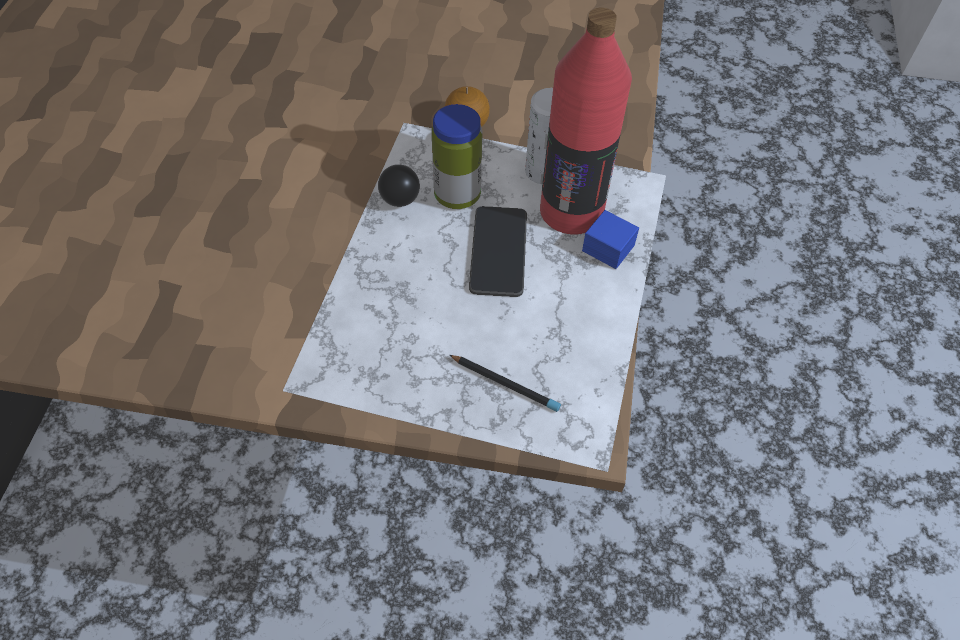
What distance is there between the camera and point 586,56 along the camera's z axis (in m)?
0.931

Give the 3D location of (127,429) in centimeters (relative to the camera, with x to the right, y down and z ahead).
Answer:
(-69.0, 21.4, 166.9)

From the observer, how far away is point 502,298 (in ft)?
3.554

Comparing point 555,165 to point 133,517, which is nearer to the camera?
point 555,165

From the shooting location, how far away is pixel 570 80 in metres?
0.951

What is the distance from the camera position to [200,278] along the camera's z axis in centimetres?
109.4

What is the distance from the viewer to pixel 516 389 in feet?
3.284

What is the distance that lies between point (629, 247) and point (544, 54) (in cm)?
41.2

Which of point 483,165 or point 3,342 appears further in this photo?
point 483,165

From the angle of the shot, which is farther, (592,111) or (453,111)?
(453,111)

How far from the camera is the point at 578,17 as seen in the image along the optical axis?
1.400 meters

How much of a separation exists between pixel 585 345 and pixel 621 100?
0.293m

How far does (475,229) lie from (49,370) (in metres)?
0.551

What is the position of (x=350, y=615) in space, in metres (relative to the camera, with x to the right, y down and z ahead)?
(-0.225, 0.513, 1.478)

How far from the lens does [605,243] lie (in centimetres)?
108.6

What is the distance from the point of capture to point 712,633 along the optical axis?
1.471 meters

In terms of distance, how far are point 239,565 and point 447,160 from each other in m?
0.870
